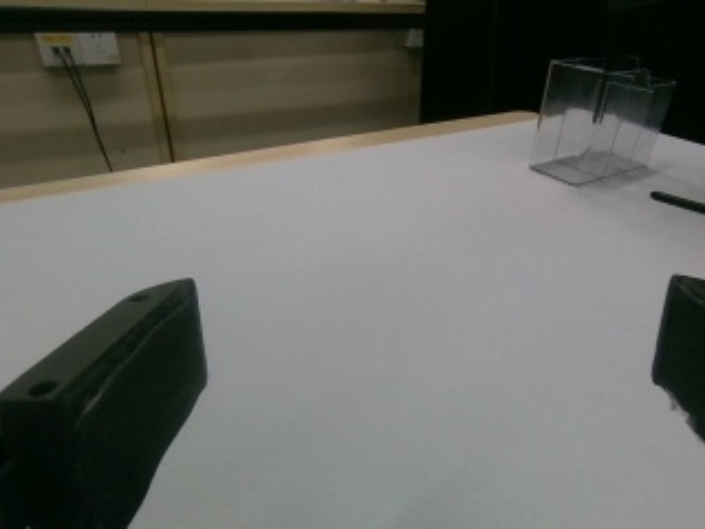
Could you check if the organiser @ 600,120 is closer to the camera than 0.81 m?
yes
Can you tell me whether pixel 529,424 or pixel 80,40 is closer to the camera?
pixel 529,424
Compute the depth of pixel 12,102 in camera coordinates. In metres, please.
1.225
Say the depth of pixel 62,247. In metres, please.
0.314
Give me the depth of pixel 507,435. In metres, please.
0.192
Tell me the distance between the camera and pixel 131,461. In metres, please.
0.070
What distance separates pixel 547,214 from the camera? In metres, please.
0.377
